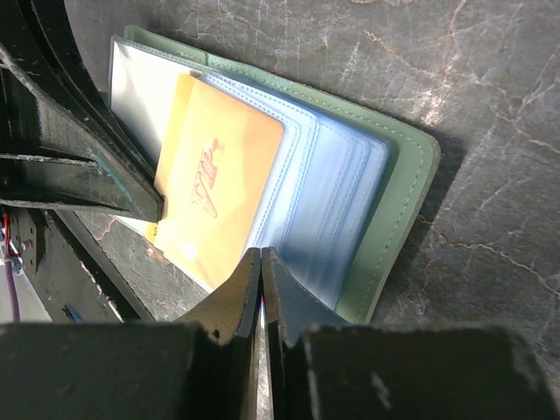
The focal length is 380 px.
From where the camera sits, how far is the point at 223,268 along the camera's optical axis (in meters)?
0.160

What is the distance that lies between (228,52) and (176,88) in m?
0.026

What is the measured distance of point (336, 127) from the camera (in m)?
0.116

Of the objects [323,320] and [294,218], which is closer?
[323,320]

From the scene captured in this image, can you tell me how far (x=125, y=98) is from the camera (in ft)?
0.581

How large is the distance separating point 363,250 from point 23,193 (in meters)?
0.158

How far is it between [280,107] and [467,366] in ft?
0.352

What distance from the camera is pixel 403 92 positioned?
0.371ft

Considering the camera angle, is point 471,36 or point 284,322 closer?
point 284,322

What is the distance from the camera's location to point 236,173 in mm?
144

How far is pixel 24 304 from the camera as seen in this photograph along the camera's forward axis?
1.444 feet

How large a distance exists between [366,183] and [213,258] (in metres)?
0.079

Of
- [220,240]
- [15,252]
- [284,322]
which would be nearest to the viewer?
[284,322]

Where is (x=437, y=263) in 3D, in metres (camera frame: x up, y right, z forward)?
(-0.016, 0.048, 0.117)

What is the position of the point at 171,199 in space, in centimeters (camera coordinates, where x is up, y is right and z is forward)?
(0.5, -4.9, 17.1)

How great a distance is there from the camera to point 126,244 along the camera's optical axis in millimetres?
247

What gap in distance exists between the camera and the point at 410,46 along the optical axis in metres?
0.110
